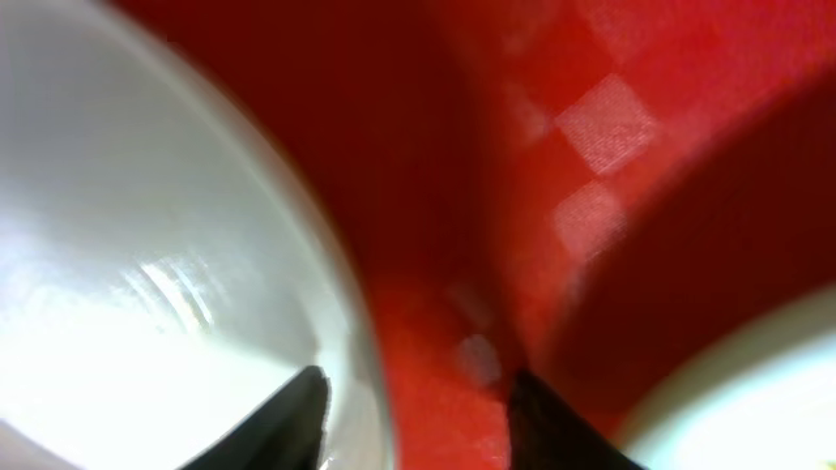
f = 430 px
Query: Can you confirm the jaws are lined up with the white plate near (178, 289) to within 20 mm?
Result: No
